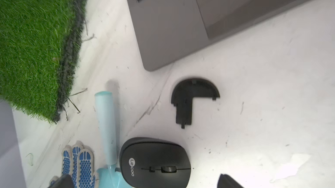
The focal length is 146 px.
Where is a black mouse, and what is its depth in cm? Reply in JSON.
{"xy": [154, 165], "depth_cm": 18.0}
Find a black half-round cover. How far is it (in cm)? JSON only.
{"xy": [190, 97], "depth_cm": 17.8}
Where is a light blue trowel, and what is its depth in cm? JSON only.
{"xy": [109, 140], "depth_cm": 21.3}
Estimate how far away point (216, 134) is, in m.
0.166
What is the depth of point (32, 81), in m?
0.309
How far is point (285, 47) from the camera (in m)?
0.138
